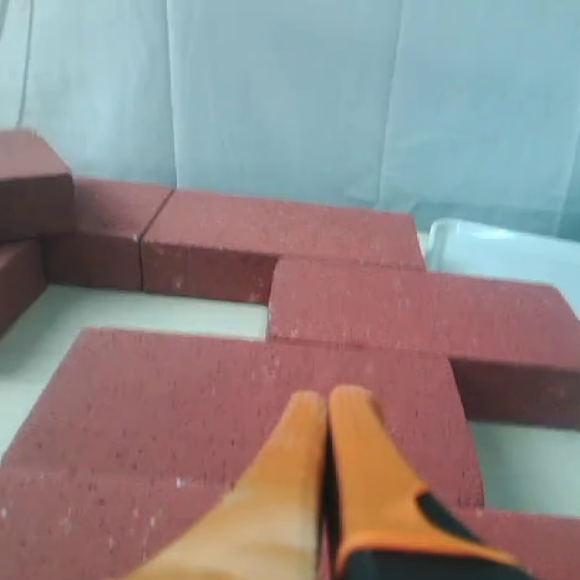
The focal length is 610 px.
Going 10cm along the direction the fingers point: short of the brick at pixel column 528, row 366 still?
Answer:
Yes.
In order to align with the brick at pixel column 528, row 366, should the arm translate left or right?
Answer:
Right.
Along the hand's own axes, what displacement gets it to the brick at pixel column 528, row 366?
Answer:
Right: 13.2cm, down: 13.0cm, forward: 26.0cm.
